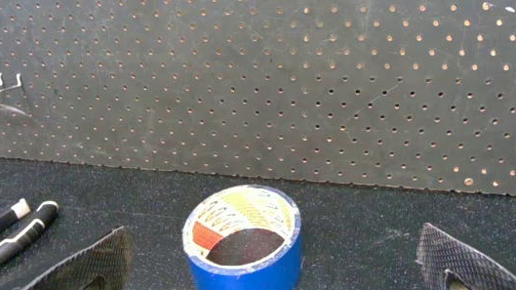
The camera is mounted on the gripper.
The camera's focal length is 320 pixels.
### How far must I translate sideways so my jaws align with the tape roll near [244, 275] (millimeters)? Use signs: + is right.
-21

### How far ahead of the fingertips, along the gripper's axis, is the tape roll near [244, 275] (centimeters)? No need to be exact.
7

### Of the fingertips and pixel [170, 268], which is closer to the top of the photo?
the fingertips

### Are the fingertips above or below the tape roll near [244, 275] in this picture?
above

